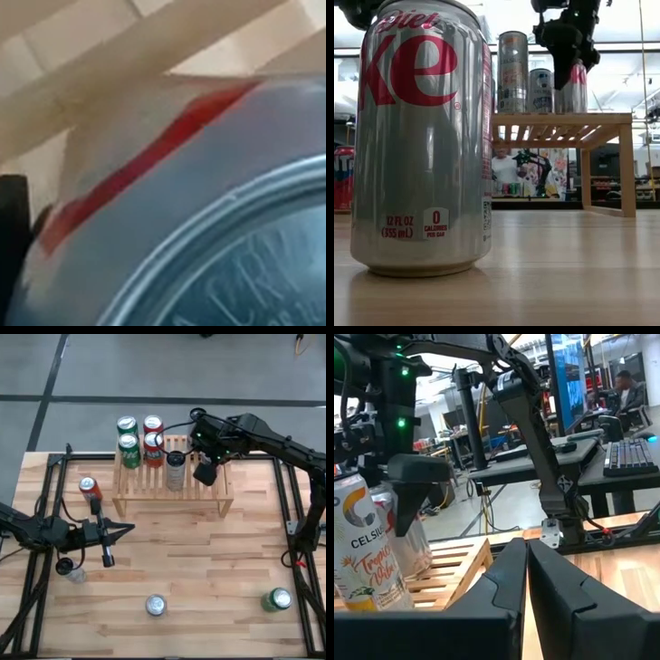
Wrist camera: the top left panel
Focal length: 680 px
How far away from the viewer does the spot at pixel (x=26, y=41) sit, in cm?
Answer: 17.1 cm.
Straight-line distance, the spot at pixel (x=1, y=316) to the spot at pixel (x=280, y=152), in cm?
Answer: 4.9 cm.
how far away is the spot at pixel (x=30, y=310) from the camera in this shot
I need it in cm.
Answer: 7.4 cm.
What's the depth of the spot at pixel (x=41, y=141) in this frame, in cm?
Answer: 17.3 cm.
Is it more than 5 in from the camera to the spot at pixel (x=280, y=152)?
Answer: No.
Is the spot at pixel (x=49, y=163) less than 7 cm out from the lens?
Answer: No.
